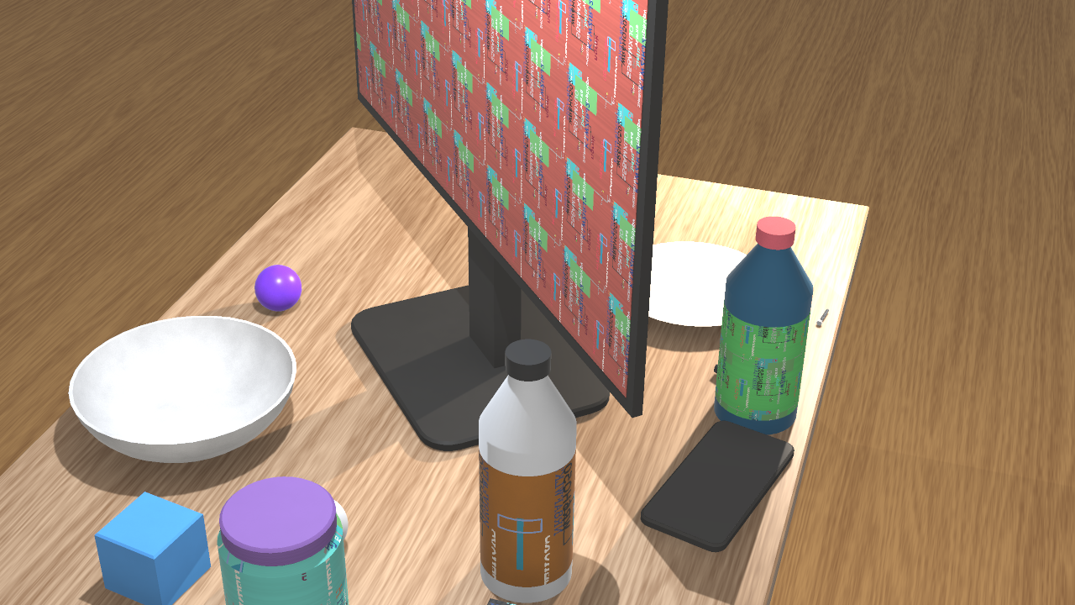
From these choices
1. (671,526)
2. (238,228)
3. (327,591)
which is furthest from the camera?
(238,228)

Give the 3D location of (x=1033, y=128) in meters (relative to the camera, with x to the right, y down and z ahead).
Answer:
(1.345, -0.473, 3.866)

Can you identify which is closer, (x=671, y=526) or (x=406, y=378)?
(x=671, y=526)

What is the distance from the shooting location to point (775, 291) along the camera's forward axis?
110.4 cm

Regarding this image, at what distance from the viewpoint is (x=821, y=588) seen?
7.722 feet

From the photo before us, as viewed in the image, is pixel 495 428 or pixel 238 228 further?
pixel 238 228

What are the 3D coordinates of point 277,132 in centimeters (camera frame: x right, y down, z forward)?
(-69.1, -45.2, 379.1)

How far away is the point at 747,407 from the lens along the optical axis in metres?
1.158

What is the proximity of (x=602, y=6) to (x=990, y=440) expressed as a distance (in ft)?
6.726

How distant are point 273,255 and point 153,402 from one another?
0.258 metres

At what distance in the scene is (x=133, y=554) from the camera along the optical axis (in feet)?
3.187

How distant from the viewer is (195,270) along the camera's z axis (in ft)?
10.451

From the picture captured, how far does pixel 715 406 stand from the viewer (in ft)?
3.907

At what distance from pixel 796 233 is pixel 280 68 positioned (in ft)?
9.660

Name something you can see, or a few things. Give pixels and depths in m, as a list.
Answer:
- cube [153, 550]: 0.968 m
- phone [717, 486]: 1.102 m

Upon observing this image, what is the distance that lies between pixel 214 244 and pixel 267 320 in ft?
6.718

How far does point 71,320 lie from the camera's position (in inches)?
118.48

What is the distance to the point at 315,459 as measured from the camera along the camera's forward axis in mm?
1137
